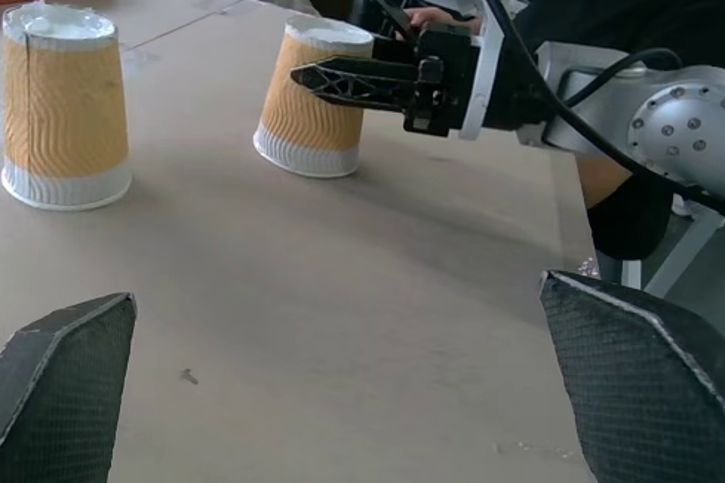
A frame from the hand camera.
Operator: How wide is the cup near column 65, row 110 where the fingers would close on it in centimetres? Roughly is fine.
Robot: About 6 centimetres.
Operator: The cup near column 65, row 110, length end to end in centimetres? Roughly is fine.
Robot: About 10 centimetres.
